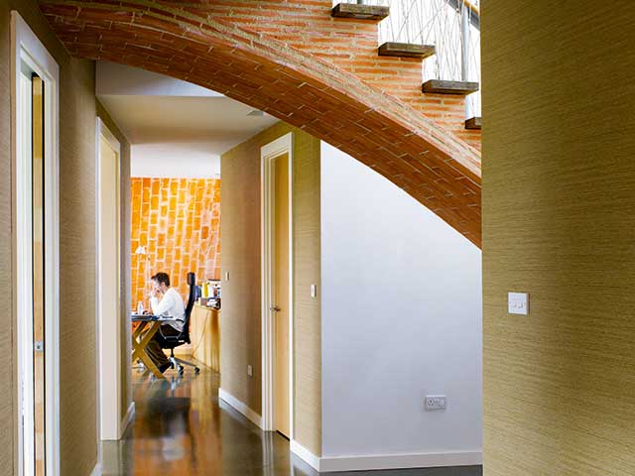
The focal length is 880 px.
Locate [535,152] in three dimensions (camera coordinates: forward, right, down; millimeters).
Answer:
(3102, 768, -303)

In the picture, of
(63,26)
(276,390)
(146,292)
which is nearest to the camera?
(63,26)

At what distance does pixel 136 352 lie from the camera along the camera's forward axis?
10.9 meters

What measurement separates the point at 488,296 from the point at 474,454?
10.0 ft

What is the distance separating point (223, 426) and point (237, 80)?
12.7ft

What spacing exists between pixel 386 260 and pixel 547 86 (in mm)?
3184

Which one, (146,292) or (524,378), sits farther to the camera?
(146,292)

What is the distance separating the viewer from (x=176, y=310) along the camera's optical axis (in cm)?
1125

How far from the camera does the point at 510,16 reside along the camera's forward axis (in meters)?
3.31

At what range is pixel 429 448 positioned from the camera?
241 inches

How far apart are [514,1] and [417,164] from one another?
169 centimetres

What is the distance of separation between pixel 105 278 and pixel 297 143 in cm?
200

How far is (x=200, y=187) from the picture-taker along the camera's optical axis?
13.7 m

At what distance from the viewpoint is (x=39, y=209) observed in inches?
165

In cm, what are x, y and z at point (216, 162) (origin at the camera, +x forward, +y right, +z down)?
(994, -114, -86)

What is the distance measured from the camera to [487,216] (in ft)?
11.3

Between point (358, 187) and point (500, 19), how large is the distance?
9.07 feet

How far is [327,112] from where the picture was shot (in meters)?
4.74

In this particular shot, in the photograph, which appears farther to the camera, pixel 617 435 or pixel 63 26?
pixel 63 26

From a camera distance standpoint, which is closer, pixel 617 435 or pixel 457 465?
pixel 617 435

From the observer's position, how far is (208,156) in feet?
30.9

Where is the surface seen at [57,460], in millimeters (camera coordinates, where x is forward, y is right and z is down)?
(4344, -1287, 1101)

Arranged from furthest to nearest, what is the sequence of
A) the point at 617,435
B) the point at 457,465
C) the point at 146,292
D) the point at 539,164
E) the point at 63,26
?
the point at 146,292, the point at 457,465, the point at 63,26, the point at 539,164, the point at 617,435
